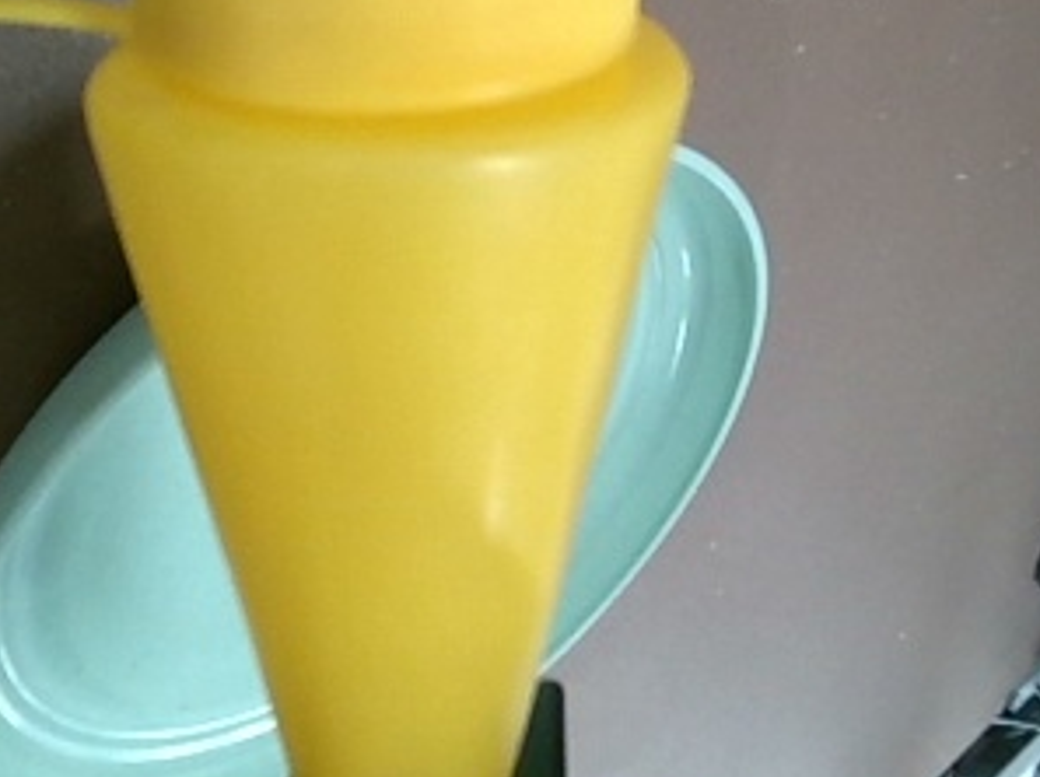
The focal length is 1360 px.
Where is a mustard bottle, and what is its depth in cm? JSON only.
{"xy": [383, 113], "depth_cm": 8.8}
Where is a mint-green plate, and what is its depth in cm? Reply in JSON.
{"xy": [96, 715], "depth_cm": 28.1}
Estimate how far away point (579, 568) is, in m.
0.36
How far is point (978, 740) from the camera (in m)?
1.20
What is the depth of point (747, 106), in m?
0.32
